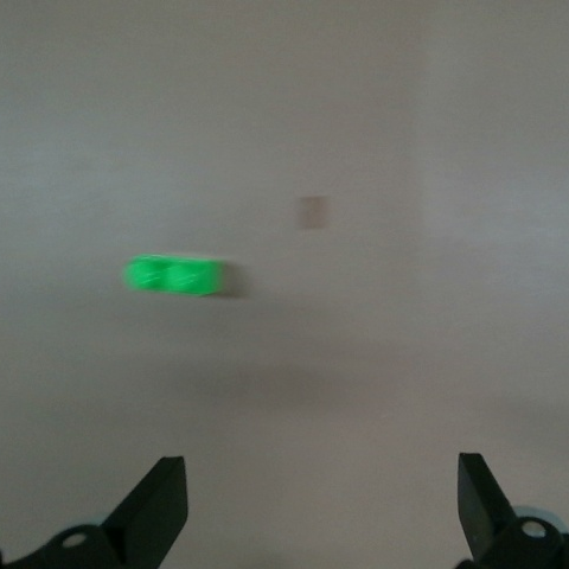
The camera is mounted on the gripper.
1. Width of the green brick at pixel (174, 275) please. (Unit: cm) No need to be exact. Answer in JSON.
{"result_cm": 3}
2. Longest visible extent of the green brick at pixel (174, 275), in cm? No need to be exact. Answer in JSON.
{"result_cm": 8}
